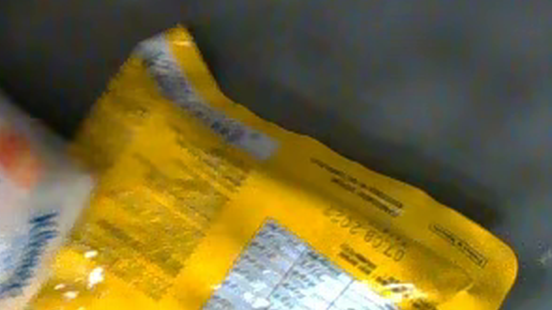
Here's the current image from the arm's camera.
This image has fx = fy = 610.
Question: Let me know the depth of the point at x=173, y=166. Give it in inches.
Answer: The point at x=173, y=166 sits about 6.5 inches away.

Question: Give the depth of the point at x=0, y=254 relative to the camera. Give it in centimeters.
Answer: It's 15.0 centimeters away.

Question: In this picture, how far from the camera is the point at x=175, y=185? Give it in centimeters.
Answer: Roughly 16.5 centimeters.

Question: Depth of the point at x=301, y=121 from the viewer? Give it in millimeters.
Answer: Roughly 180 millimeters.

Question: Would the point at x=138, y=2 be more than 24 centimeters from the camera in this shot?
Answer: no

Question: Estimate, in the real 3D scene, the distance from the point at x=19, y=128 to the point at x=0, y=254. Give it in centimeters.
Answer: approx 3.3 centimeters

